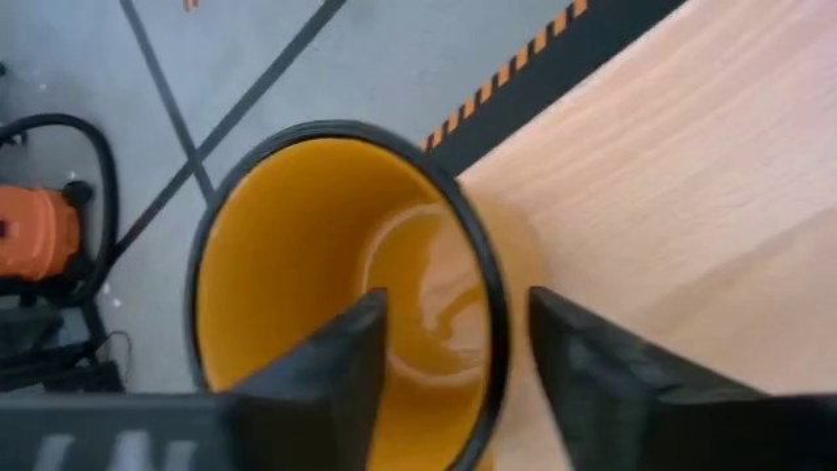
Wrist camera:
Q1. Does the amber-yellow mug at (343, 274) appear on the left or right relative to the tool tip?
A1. left

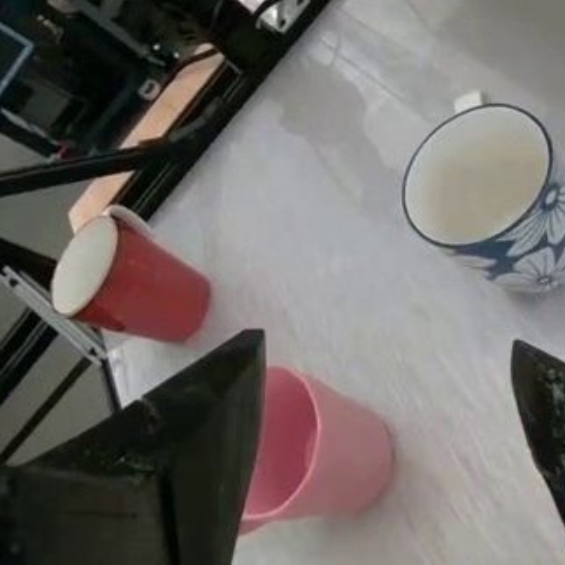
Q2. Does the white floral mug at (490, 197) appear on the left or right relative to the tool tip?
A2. right

